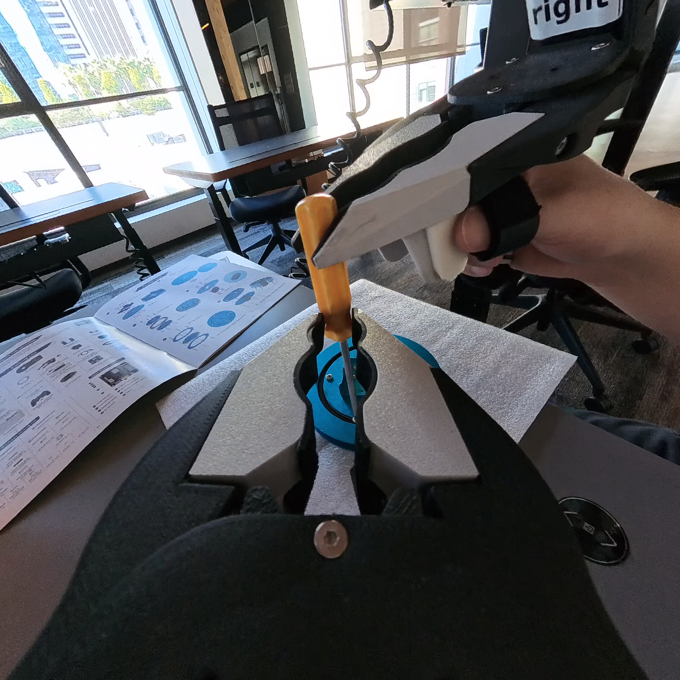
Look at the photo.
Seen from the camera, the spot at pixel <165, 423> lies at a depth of 11 inches.
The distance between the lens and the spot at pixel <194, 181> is 54 inches.
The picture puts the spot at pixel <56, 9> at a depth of 82 inches.
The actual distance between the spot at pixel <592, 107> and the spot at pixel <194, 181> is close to 65 inches.
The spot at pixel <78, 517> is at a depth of 9 inches.
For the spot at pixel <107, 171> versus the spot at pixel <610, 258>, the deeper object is the spot at pixel <107, 171>.
